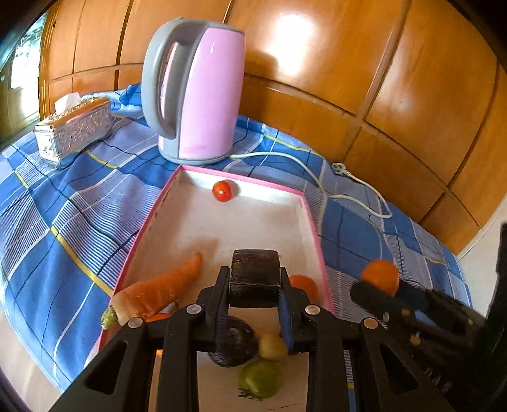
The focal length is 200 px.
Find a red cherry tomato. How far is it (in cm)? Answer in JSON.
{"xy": [222, 190], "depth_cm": 25.0}
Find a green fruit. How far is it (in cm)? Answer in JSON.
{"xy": [260, 378], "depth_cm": 10.5}
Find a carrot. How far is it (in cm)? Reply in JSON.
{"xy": [158, 290], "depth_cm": 12.8}
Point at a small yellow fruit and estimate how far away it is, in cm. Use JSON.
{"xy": [272, 346], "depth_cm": 12.9}
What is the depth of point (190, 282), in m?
0.163
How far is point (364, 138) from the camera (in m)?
0.401
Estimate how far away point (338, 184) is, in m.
0.411
